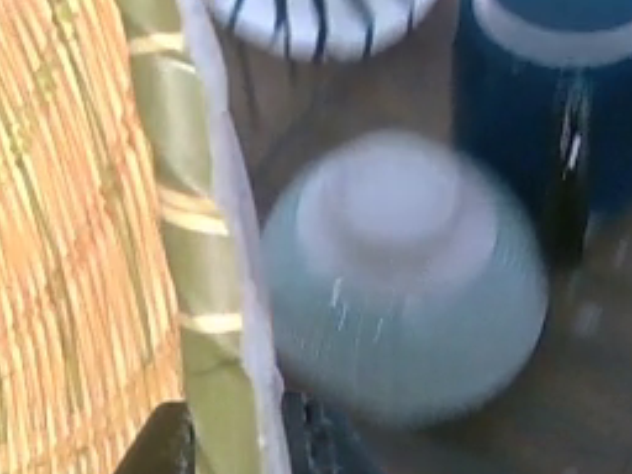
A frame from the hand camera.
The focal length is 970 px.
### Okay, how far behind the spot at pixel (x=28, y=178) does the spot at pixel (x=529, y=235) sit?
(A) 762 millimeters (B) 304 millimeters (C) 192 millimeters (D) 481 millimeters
(C) 192 millimeters

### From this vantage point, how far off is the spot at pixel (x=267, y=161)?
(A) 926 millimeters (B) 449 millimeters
(B) 449 millimeters

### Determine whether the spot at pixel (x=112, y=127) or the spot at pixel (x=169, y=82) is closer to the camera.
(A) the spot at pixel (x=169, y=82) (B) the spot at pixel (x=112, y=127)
(A) the spot at pixel (x=169, y=82)

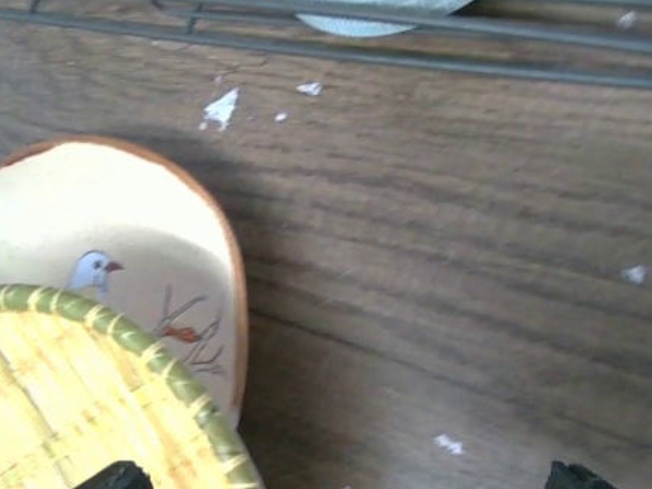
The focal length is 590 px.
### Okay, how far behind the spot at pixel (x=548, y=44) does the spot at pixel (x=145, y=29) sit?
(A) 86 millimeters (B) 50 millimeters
(A) 86 millimeters

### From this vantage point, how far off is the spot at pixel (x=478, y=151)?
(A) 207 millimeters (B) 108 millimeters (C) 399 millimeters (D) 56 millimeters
(A) 207 millimeters

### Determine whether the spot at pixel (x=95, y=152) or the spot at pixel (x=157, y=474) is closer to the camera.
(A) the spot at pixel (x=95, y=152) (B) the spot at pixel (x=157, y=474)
(B) the spot at pixel (x=157, y=474)

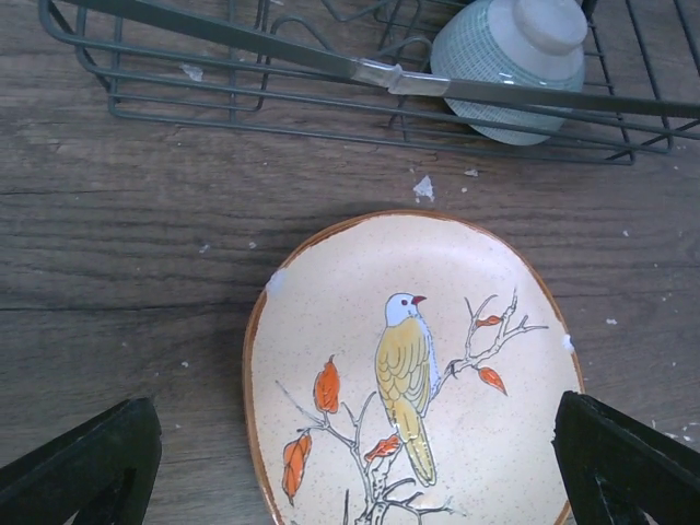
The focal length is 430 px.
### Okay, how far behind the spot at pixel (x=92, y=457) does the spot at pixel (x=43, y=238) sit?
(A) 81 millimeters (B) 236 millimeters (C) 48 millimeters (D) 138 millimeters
(D) 138 millimeters

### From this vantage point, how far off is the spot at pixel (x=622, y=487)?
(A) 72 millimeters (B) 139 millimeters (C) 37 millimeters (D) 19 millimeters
(A) 72 millimeters

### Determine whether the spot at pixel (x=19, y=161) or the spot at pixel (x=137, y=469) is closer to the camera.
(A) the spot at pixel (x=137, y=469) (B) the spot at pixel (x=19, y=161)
(A) the spot at pixel (x=137, y=469)

